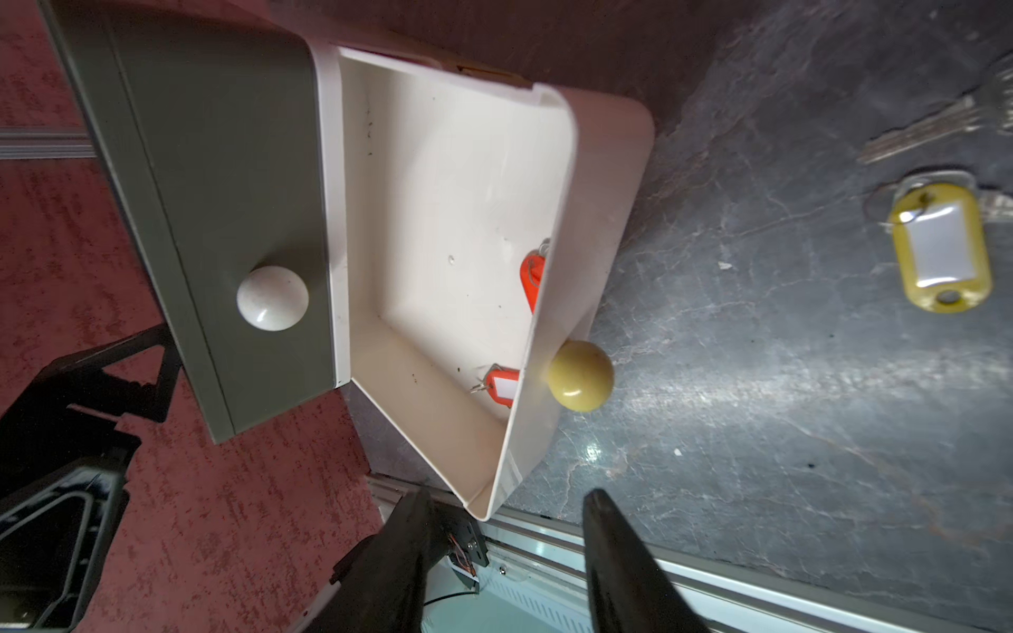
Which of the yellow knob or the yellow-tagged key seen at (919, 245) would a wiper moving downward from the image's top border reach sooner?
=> the yellow-tagged key
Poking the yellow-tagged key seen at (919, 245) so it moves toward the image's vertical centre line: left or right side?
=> right
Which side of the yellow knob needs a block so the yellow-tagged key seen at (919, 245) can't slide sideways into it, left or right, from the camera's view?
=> right
